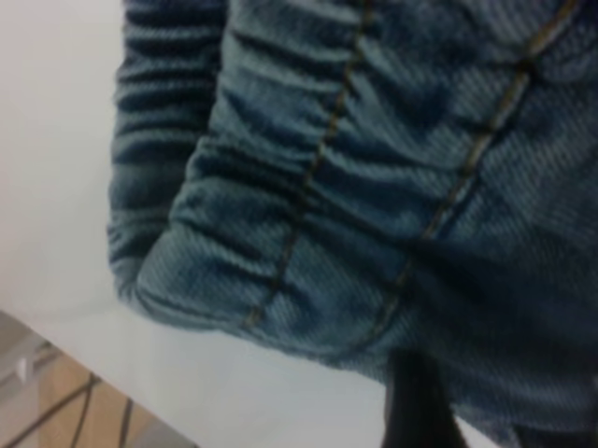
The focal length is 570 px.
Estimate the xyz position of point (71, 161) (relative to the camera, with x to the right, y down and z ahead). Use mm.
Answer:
(-74, -23, 191)

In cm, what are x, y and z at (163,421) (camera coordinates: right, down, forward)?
(-5.9, 8.6, 25.8)

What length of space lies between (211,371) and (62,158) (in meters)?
0.095

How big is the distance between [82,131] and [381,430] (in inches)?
5.48

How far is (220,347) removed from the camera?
0.683 ft

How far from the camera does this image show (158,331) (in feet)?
0.727

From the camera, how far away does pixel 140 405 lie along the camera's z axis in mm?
258

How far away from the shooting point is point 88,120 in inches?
6.99

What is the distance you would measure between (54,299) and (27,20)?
0.120m

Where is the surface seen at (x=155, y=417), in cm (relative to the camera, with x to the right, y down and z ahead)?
(-6.3, 8.5, 25.9)

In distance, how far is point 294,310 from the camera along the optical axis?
4.84 inches

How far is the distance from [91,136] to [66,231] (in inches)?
1.91

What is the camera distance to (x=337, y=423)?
0.659 feet

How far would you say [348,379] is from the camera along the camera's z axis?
18.6cm

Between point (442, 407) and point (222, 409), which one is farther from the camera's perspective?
point (222, 409)

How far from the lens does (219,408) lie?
23.1 cm

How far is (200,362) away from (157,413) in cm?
5.5

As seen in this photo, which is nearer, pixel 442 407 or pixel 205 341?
pixel 442 407

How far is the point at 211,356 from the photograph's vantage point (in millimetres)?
214

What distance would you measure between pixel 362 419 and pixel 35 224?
0.462 ft
